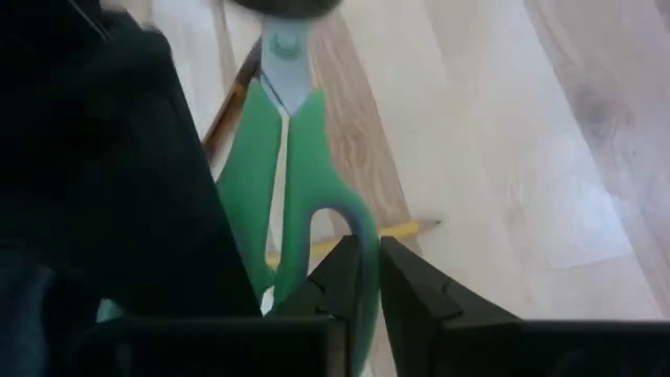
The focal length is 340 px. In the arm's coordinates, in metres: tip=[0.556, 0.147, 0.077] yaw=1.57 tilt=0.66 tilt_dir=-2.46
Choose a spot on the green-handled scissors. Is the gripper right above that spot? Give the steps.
Green-handled scissors: at (317, 190)
Spot straight below the gripper: (423, 244)
Error right in the image ≈ -0.013 m
Error up in the image ≈ 0.018 m
Image right, in the arm's axes = (cos(yaw), sin(yaw)) = (cos(1.57), sin(1.57)) = (0.001, 1.000)
Image up, in the arm's axes = (-sin(yaw), cos(yaw)) = (-1.000, 0.001)
Move = error right * image right + error up * image up = -0.013 * (0.001, 1.000) + 0.018 * (-1.000, 0.001) = (-0.018, -0.013) m
Goal = tip + move = (0.556, 0.147) + (-0.018, -0.013) = (0.538, 0.134) m
Length of the move = sqrt((-0.018)^2 + (-0.013)^2) = 0.022 m
Lined up (within 0.02 m)? 0.022 >= 0.02, so no
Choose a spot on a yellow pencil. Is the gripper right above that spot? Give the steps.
Yellow pencil: at (403, 230)
Spot straight below the gripper: (423, 244)
Error right in the image ≈ -0.011 m
Error up in the image ≈ 0.008 m
Image right, in the arm's axes = (cos(yaw), sin(yaw)) = (cos(1.57), sin(1.57)) = (0.001, 1.000)
Image up, in the arm's axes = (-sin(yaw), cos(yaw)) = (-1.000, 0.001)
Move = error right * image right + error up * image up = -0.011 * (0.001, 1.000) + 0.008 * (-1.000, 0.001) = (-0.008, -0.011) m
Goal = tip + move = (0.556, 0.147) + (-0.008, -0.011) = (0.548, 0.136) m
Length of the move = sqrt((-0.008)^2 + (-0.011)^2) = 0.014 m
Lined up (within 0.02 m)? 0.014 < 0.02, so yes
